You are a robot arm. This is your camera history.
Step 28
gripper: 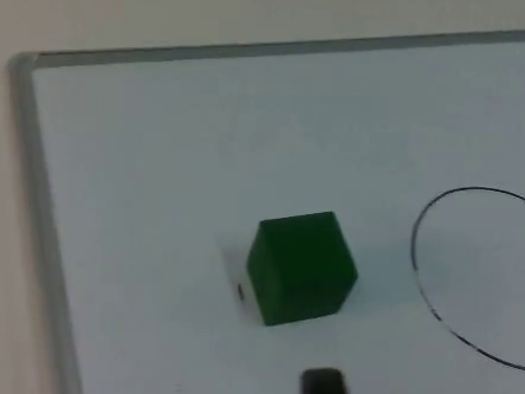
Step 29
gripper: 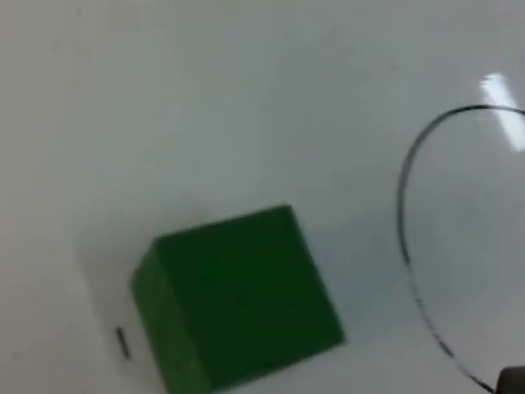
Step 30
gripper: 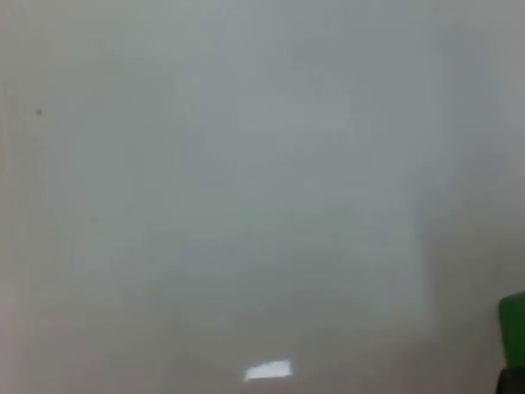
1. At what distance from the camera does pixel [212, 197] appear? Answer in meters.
About 0.132 m.
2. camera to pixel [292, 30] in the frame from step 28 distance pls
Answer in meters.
About 0.653 m.
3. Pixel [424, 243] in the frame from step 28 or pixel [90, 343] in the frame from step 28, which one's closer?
Pixel [90, 343] in the frame from step 28.
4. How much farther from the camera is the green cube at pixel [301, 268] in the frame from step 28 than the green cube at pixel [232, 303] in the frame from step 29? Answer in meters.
0.197 m.
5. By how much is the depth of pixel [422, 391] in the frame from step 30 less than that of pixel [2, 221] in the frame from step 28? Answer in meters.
0.322 m.
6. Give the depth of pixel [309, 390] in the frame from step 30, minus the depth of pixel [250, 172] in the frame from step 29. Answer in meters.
-0.171 m.
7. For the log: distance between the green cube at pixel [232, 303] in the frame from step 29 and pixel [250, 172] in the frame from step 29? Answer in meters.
About 0.096 m.
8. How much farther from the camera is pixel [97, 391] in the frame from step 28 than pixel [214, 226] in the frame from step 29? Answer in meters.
0.173 m.
